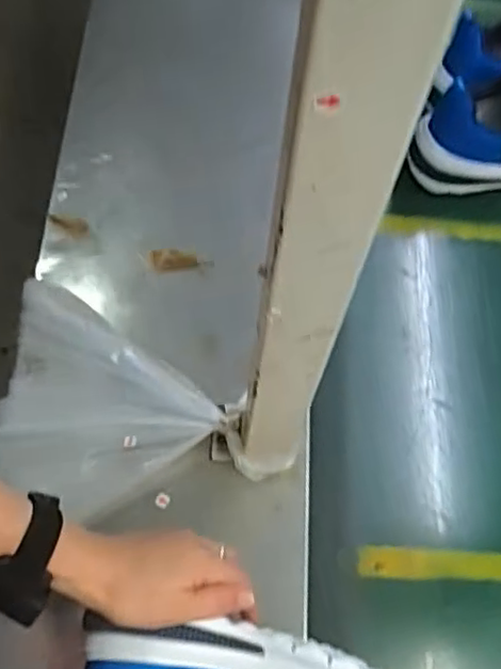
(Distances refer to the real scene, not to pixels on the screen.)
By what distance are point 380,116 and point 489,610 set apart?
487mm

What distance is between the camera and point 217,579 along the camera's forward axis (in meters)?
0.451

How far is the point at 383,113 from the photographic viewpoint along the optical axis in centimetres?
22.2

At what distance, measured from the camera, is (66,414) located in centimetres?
56.6

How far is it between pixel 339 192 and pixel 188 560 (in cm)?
29.4

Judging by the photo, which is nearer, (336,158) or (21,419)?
(336,158)

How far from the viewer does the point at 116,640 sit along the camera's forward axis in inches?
17.19

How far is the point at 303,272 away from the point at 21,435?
344 mm

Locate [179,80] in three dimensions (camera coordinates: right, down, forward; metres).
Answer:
(-0.084, -0.293, 0.814)

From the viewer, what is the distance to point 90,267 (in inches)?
26.16

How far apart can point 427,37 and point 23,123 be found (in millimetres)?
1662

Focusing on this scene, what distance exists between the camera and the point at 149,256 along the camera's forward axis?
668mm

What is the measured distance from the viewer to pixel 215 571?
17.95 inches

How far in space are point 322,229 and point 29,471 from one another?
14.40 inches

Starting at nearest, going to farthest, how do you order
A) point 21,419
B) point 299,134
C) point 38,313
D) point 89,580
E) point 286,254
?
1. point 299,134
2. point 286,254
3. point 89,580
4. point 21,419
5. point 38,313

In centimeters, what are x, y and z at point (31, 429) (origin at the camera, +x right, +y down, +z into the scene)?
(-18.4, 8.0, 55.7)

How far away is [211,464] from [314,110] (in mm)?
400

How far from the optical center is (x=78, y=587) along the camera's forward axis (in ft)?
1.337

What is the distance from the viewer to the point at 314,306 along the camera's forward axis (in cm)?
33.6

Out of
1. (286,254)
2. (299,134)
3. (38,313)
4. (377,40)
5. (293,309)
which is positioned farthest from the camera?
(38,313)

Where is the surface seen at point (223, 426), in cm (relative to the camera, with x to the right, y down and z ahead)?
(-2.3, 7.8, 56.5)

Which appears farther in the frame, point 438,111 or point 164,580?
point 438,111
